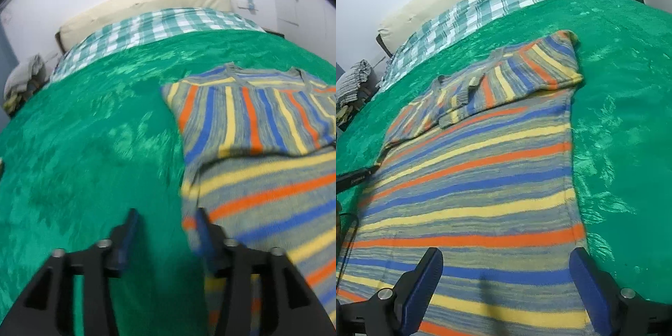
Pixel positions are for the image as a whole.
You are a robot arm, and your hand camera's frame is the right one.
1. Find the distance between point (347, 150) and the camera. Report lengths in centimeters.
The depth of point (347, 150) is 66.2 centimeters.
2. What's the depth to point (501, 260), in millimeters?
The depth of point (501, 260) is 143 millimeters.
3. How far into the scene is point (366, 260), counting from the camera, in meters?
In this image, the depth of point (366, 260) is roughly 0.217 meters.
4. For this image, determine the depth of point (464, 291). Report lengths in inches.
The distance between the lens and point (464, 291) is 5.5 inches.
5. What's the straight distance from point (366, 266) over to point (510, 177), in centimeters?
A straight line from point (366, 266) to point (510, 177) would be 21.8 centimeters long.
